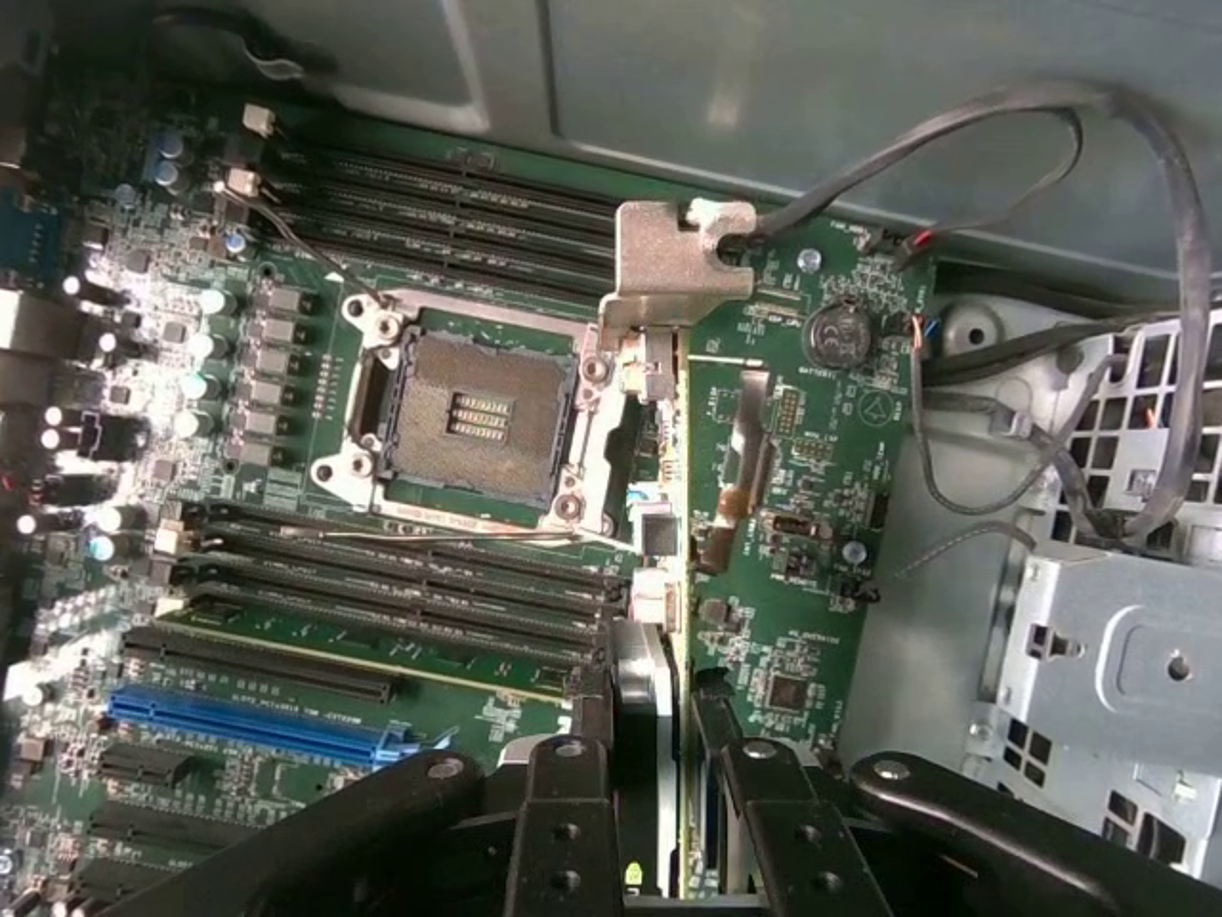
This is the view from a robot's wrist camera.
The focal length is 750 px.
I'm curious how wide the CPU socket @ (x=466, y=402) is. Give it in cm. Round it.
9
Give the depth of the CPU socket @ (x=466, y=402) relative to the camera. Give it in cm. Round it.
25
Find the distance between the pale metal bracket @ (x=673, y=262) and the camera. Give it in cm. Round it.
13
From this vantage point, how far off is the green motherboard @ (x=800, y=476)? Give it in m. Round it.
0.26
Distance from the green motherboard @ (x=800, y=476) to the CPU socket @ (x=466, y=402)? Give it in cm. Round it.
12
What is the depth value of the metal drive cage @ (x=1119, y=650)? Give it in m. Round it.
0.18
